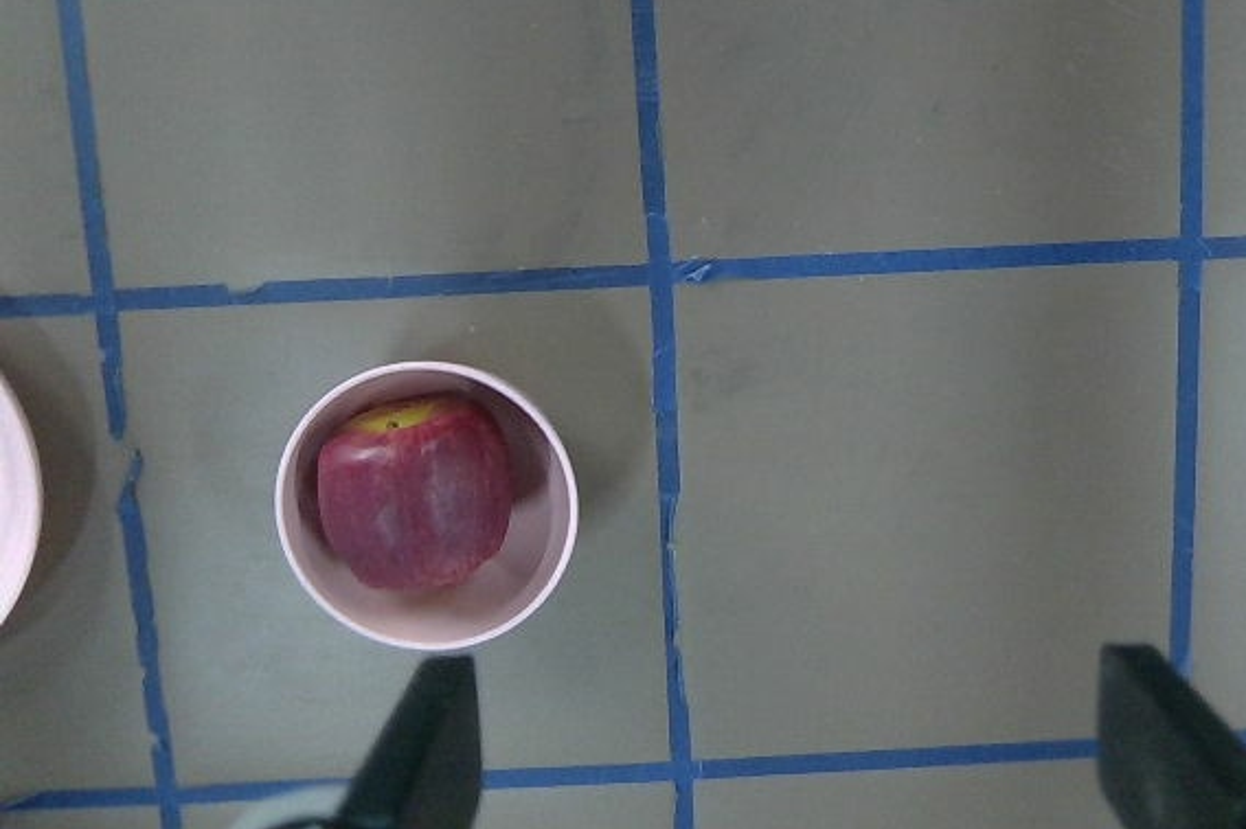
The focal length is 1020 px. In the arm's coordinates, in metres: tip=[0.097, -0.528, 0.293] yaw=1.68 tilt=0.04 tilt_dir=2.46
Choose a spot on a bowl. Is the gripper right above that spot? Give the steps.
Bowl: at (470, 612)
Going straight down, the gripper lands at: (720, 389)
Error right in the picture ≈ -0.107 m
Error up in the picture ≈ -0.086 m
Picture right, in the arm's axes = (cos(yaw), sin(yaw)) = (cos(1.68), sin(1.68)) = (-0.109, 0.994)
Picture up, in the arm's axes = (-sin(yaw), cos(yaw)) = (-0.994, -0.109)
Move = error right × picture right + error up × picture up = -0.107 × (-0.109, 0.994) + (-0.086) × (-0.994, -0.109) = (0.097, -0.097) m
Goal = tip + move = (0.097, -0.528) + (0.097, -0.097) = (0.194, -0.625) m
Length of the move = √(0.097² + (-0.097)²) = 0.137 m
Lined up (within 0.02 m)? 0.137 ≥ 0.02, so no
